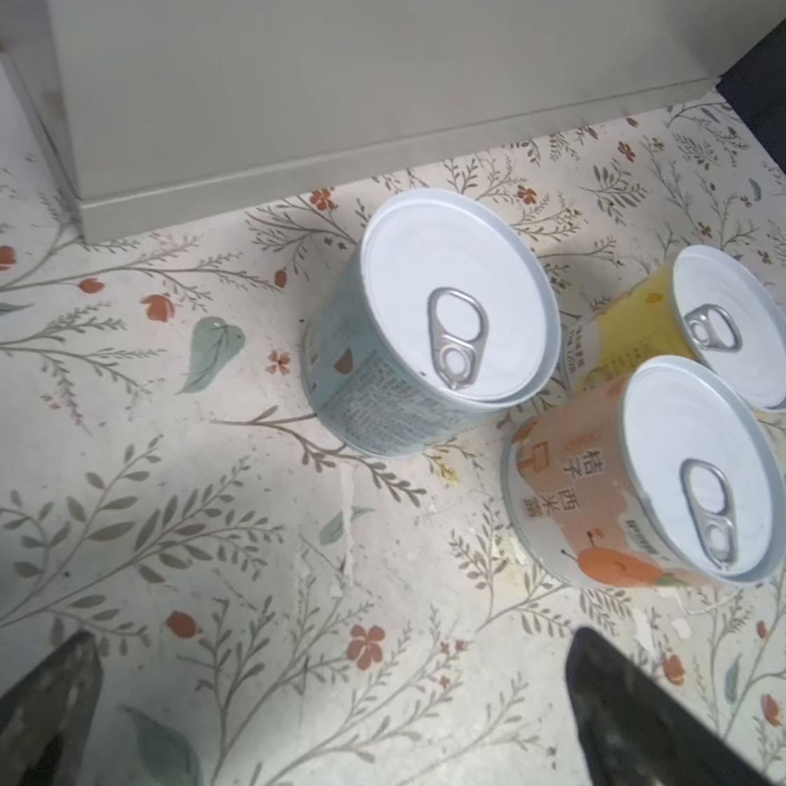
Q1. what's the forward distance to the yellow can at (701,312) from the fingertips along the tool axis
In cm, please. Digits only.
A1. 12.8

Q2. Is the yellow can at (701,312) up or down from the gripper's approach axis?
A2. up

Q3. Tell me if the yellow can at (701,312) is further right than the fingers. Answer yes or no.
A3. yes

